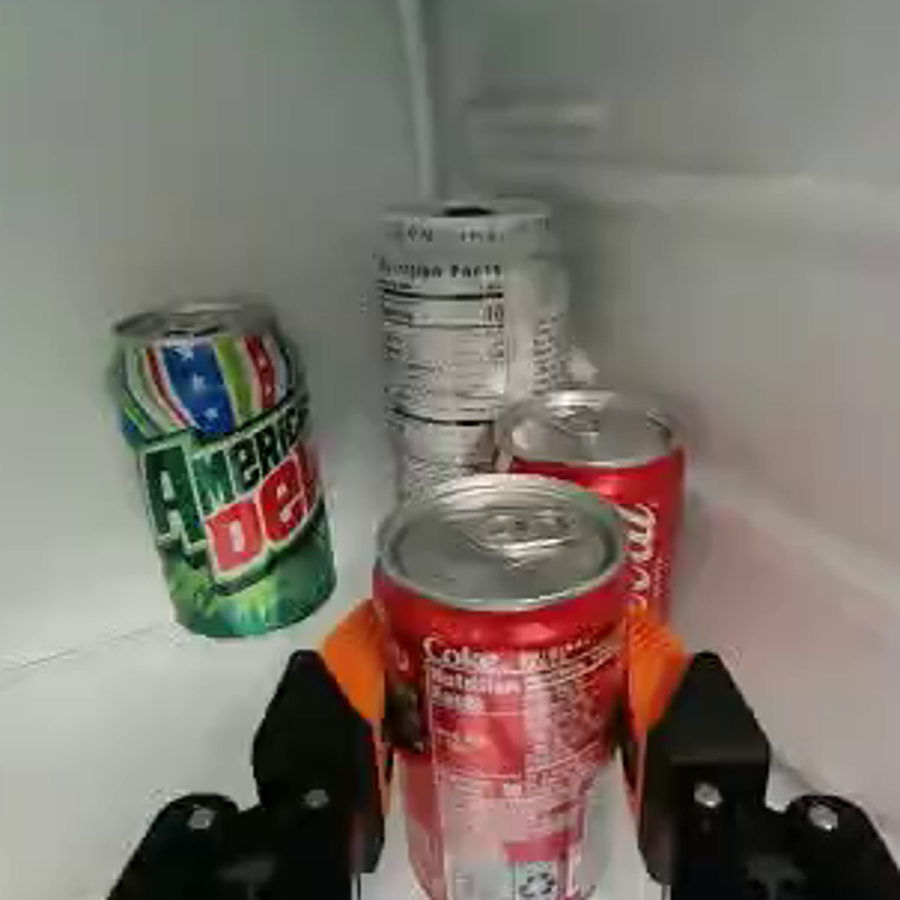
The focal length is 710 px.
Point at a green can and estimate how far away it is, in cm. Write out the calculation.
Pixel: (227, 469)
Edge pixels: (144, 490), (310, 442)
Apparent size = √((310 - 144)² + (490 - 442)²) = 173 px
Actual size ≈ 5.9 cm
Depth = focal length × actual size / apparent size = 710 × 5.9 / 173 = 24.2 cm
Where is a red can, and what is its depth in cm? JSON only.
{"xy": [499, 767], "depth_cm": 13.5}
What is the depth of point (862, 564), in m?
0.17
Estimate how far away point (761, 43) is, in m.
0.16
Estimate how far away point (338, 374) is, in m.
0.30
